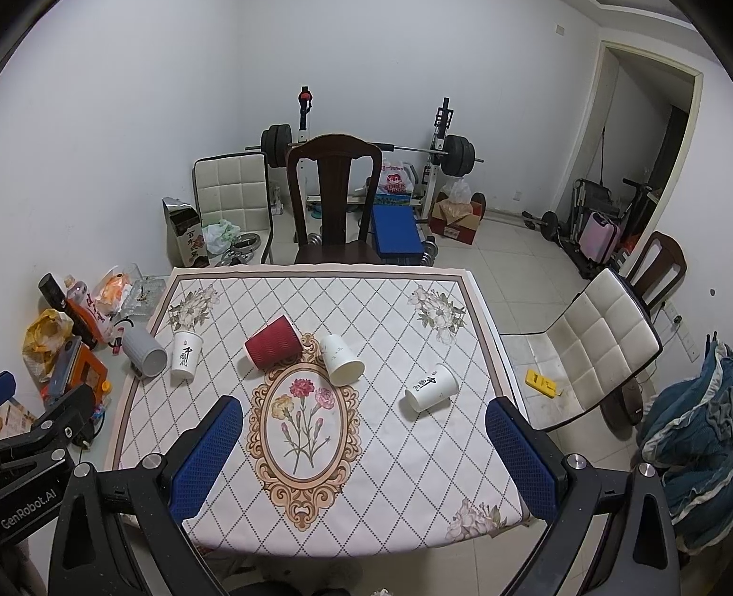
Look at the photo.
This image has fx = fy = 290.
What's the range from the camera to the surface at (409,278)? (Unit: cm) The surface at (409,278) sits about 82.1 centimetres away.
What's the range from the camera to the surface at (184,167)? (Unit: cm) The surface at (184,167) sits about 113.6 centimetres away.
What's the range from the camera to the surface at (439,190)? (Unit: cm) The surface at (439,190) sits about 227.9 centimetres away.
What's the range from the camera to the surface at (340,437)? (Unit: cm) The surface at (340,437) sits about 49.8 centimetres away.
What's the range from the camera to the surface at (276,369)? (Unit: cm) The surface at (276,369) sits about 58.6 centimetres away.
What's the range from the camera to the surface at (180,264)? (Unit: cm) The surface at (180,264) sits about 120.6 centimetres away.
